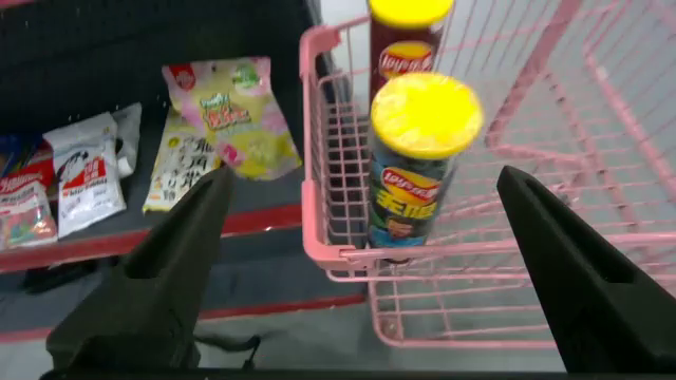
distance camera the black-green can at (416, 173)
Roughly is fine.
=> 9 inches
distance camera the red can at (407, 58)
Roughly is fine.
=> 12 inches
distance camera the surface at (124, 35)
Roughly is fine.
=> 24 inches
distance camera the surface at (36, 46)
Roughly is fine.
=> 25 inches
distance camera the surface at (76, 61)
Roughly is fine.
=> 26 inches
